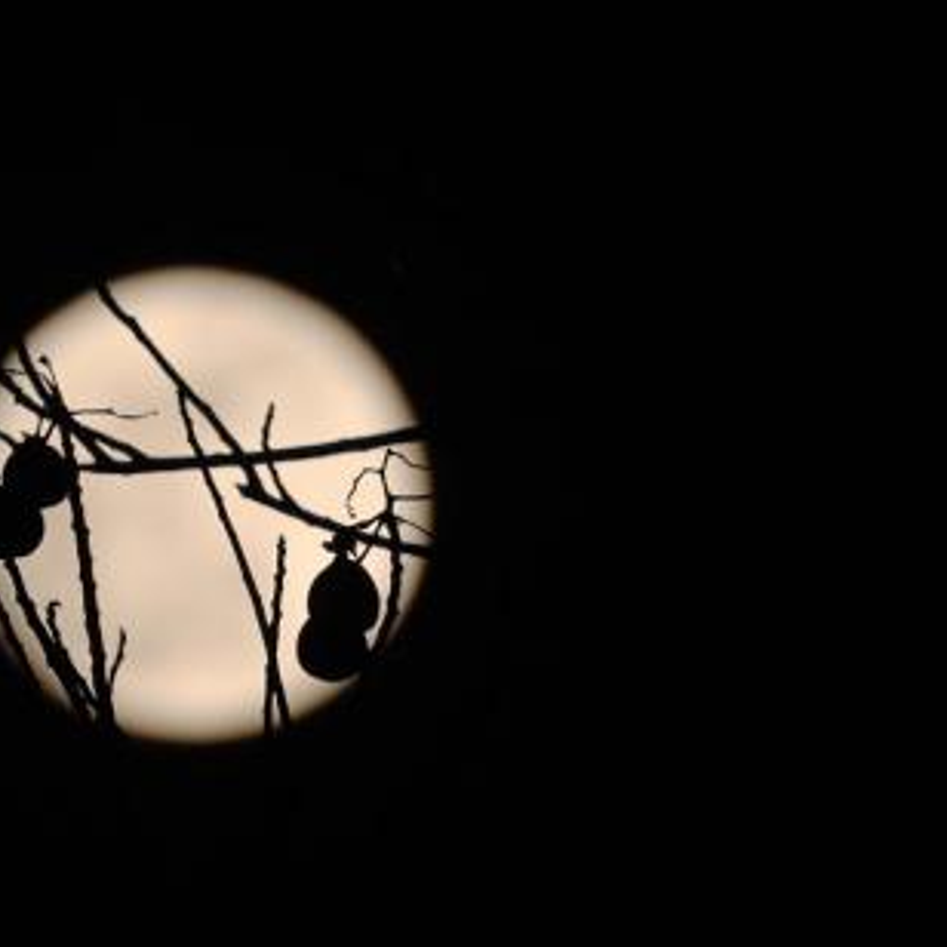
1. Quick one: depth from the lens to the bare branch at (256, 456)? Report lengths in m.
0.965 meters.
